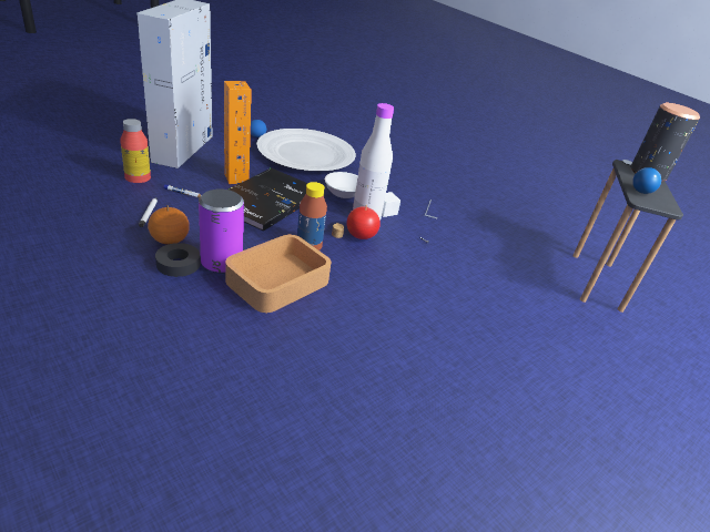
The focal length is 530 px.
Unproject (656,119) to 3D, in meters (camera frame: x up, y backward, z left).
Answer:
(0.251, -0.865, -0.513)

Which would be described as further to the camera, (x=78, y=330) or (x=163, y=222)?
(x=163, y=222)

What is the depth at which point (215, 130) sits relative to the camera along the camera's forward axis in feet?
4.292

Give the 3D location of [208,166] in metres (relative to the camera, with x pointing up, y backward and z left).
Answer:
(0.213, -1.152, 0.314)

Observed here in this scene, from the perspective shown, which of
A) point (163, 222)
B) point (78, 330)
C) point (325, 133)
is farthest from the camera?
point (325, 133)

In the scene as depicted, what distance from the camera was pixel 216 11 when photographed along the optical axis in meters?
2.271

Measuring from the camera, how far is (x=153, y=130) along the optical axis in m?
1.086

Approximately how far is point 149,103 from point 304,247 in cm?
45.1

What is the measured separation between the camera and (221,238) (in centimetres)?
82.5

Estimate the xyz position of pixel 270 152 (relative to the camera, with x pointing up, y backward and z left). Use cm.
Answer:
(26.2, -122.7, 19.4)

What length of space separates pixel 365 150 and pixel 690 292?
71.2cm

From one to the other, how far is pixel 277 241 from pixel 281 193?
21.1 centimetres

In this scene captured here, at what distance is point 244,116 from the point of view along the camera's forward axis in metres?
1.030

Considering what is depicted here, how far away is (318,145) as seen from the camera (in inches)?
51.80

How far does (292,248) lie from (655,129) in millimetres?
655

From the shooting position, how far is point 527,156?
4.854 ft

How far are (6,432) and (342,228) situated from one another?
1.919ft

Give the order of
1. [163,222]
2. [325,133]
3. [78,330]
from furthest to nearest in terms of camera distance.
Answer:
[325,133], [163,222], [78,330]

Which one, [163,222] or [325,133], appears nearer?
[163,222]

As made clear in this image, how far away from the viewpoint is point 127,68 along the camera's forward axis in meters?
1.559

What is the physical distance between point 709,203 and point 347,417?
4.242ft

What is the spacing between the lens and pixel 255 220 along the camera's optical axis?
98.4 centimetres
